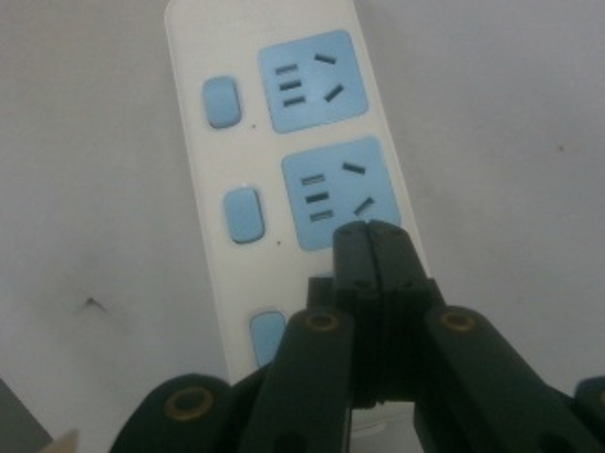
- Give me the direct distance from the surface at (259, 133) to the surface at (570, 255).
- About 0.126m.
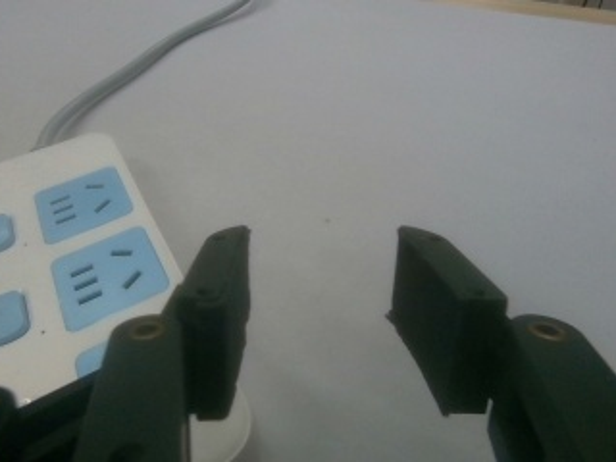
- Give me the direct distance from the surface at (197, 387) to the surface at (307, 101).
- About 0.218m.
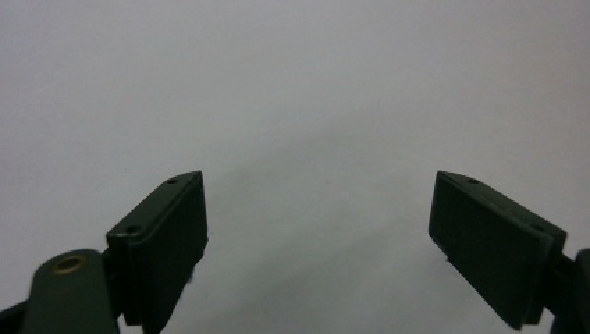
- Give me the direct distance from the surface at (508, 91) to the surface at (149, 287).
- About 0.187m.
